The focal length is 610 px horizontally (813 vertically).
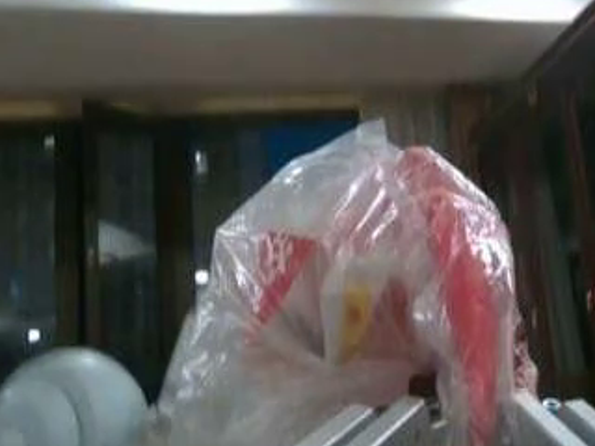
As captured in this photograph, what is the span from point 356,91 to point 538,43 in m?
1.161

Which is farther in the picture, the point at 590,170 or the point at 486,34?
the point at 486,34

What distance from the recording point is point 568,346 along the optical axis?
296.3 centimetres

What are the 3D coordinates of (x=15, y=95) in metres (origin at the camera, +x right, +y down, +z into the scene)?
(-1.422, -0.500, 3.427)

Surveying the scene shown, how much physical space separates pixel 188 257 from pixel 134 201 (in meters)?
0.378

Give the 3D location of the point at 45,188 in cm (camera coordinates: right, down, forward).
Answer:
(-132.4, -14.5, 356.3)

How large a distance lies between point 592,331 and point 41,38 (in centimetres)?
276.5

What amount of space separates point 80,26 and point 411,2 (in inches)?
61.48

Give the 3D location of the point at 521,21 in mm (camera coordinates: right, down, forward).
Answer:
(1254, -852, 3207)

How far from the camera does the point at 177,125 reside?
3.764 m

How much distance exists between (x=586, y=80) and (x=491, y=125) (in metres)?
1.005

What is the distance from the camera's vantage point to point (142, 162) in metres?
3.699

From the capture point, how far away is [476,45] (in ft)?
11.200

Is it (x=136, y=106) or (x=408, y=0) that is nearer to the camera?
(x=408, y=0)

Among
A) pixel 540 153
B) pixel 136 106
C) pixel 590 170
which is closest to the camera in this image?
pixel 590 170

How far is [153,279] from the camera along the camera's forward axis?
3.634 m

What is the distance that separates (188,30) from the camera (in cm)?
301.5

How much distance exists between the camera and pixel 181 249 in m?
3.684

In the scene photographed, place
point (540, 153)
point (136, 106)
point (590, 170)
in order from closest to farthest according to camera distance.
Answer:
point (590, 170) < point (540, 153) < point (136, 106)

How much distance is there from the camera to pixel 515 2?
10.493 feet

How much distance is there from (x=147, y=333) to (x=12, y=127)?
109.8 cm

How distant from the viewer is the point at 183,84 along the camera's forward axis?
11.536ft
